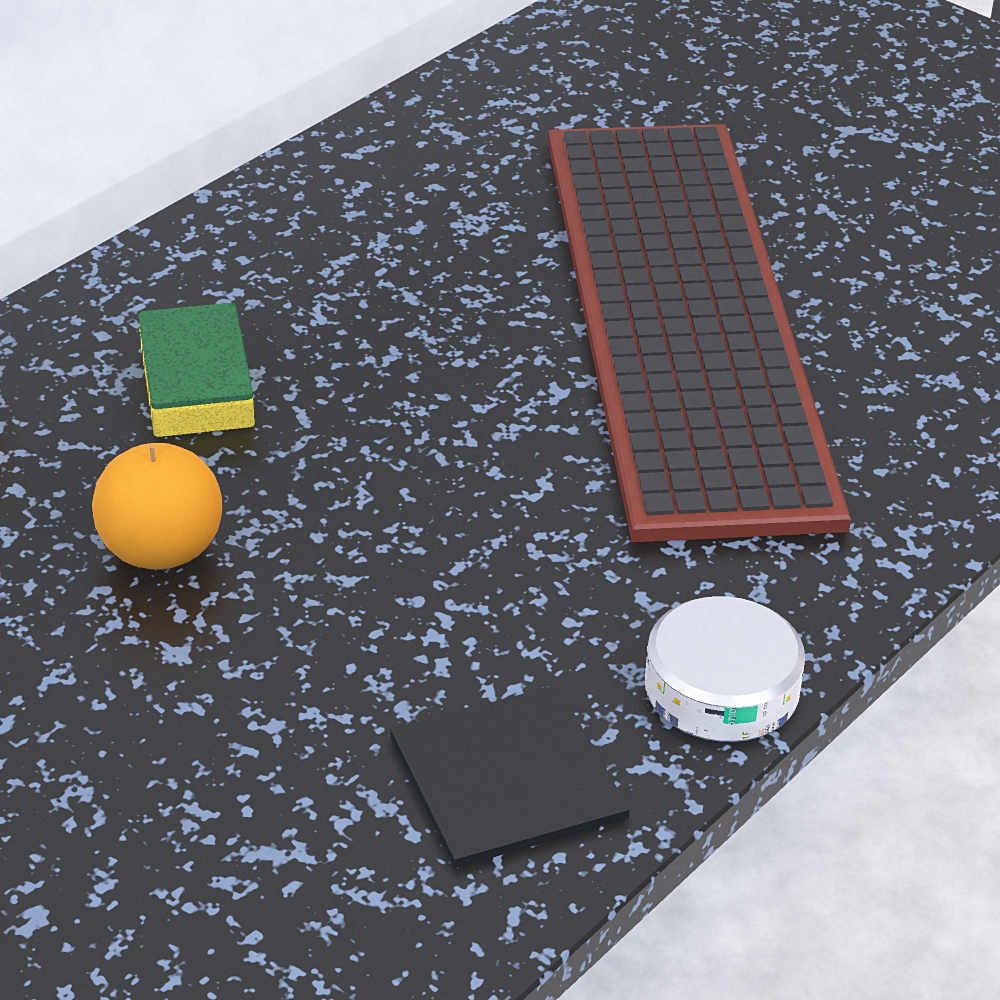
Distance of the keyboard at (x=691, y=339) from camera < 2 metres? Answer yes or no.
Yes
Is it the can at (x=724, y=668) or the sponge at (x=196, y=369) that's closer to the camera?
The can
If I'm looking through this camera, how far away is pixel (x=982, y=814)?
2.35 metres
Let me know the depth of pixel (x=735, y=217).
1.64 metres
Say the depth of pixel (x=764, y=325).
1.55 metres
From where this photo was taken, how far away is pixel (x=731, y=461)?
1.44 metres
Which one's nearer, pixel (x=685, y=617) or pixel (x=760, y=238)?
Pixel (x=685, y=617)
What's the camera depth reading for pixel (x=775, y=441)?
1.46 metres
